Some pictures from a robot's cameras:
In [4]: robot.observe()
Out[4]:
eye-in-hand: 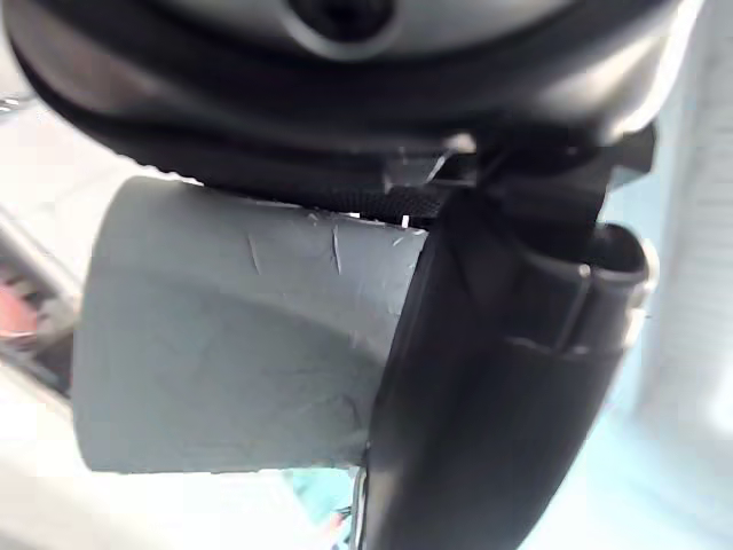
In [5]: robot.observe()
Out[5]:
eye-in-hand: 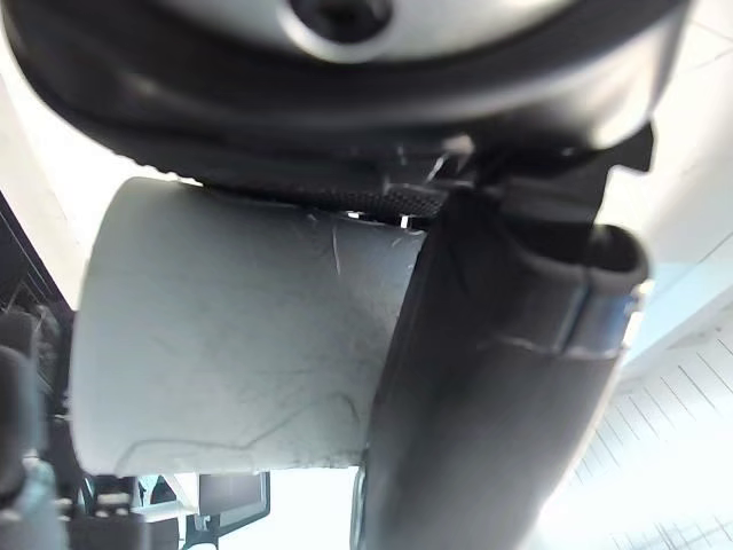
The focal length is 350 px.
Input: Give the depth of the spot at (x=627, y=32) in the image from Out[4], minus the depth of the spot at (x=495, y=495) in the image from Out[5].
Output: -22 millimeters.
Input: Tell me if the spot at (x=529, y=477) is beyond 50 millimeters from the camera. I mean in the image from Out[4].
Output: Yes.
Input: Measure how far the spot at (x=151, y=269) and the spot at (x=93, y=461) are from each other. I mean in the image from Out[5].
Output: About 43 millimeters.
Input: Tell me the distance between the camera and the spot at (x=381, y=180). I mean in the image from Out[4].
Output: About 64 millimeters.
